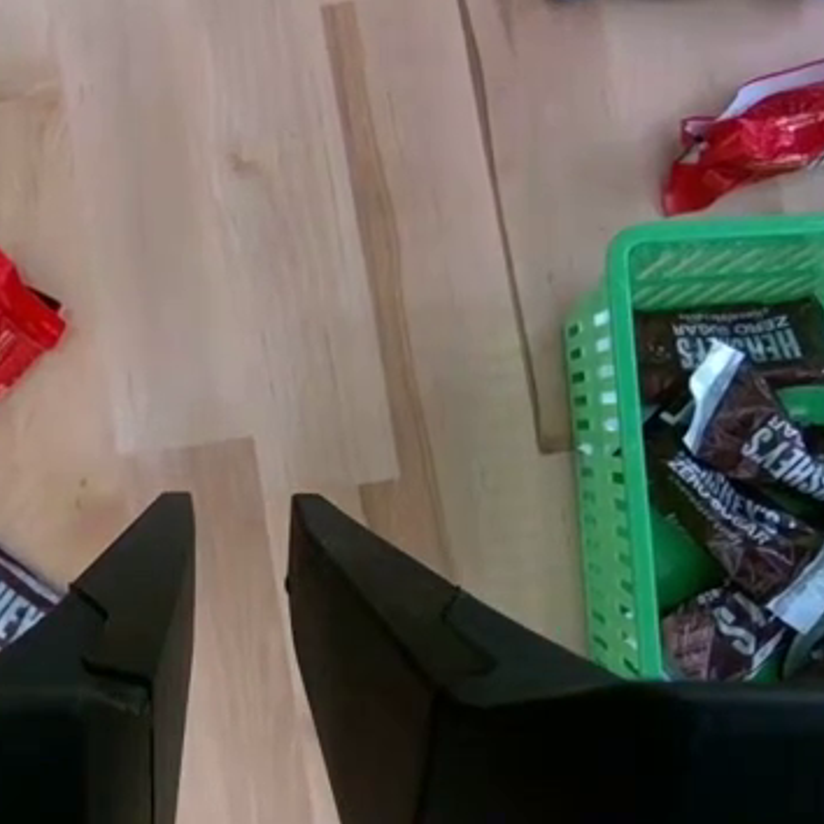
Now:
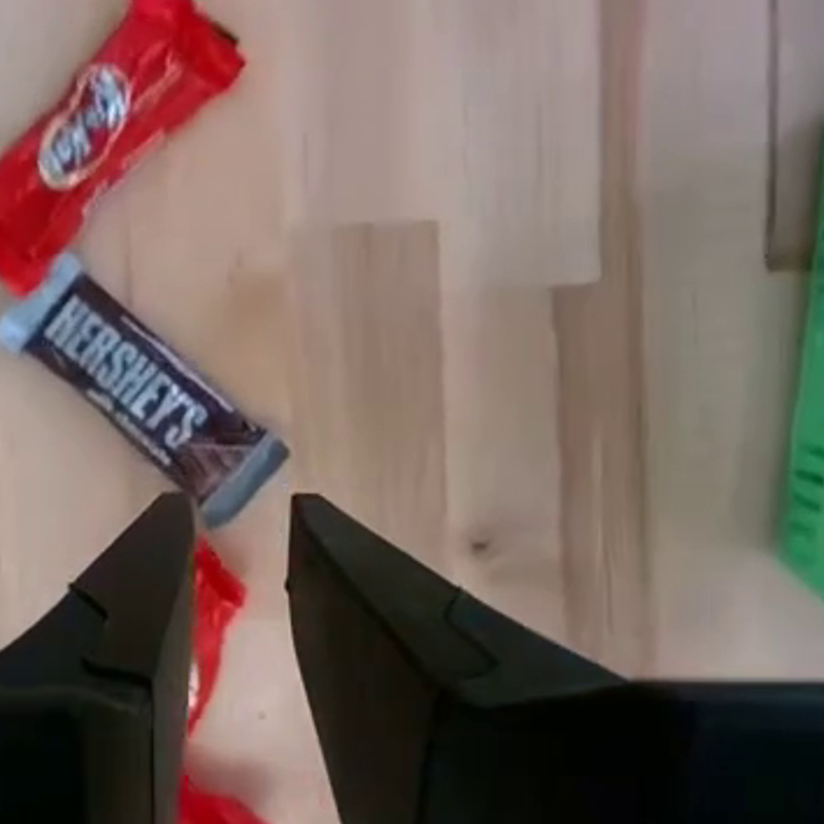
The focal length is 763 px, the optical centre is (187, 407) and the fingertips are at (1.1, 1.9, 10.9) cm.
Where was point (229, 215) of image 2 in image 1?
[69, 449]
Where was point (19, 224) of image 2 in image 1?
out of view
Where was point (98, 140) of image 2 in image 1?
out of view
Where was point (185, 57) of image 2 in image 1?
[16, 323]
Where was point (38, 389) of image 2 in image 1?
out of view
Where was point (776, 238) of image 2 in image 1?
[543, 425]
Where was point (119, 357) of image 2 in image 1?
out of view
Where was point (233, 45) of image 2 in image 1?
[56, 310]
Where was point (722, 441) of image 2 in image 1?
[530, 608]
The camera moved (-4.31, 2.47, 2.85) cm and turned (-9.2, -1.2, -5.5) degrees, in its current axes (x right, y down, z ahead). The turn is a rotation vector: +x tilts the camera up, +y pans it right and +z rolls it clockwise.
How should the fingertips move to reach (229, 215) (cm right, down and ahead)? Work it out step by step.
Match in image 1: (69, 449)
Lens distortion: small
Corrected for the turn = (69, 449) rotated by (9.2, 1.2, 5.5) degrees = (87, 316)
Shift in x = 87 - 229 = -142 px
Pixels from centre = 87 - 187 = -100 px
Depth = (focal length * move right - pixels from centre * move ahead) / shift = (763 * (-4.31) - (-100) * 2.85) / (-142) = (-3288.53 - (-285)) / (-142) = -3003.53 / (-142) = 21.2 cm
Right of the camera = (x - centre x) * depth / focal length = (229 - 187) * 21.2 / 763 = 1.2 cm
Down from the camera = (y - centre y) * depth / focal length = (215 - 407) * 21.2 / 763 = -5.3 cm
Offset = (right, down, depth) - fingertips = (1.2, -5.3, 21.2) - (1.1, 1.9, 10.9) = (0.1, -7.2, 10.3) cm
Between the fingers? no
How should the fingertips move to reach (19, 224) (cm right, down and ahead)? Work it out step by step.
Match in image 1: out of view, so can't triangulate
Estimated depth: about 20.9 cm
Right of the camera = (x - centre x) * depth / focal length = (19 - 187) * 20.9 / 763 = -4.6 cm
Down from the camera = (y - centre y) * depth / focal length = (224 - 407) * 20.9 / 763 = -5.0 cm
Offset = (right, down, depth) - fingertips = (-4.6, -5.0, 20.9) - (1.1, 1.9, 10.9) = (-5.7, -6.9, 10.0) cm
Between the fingers? no
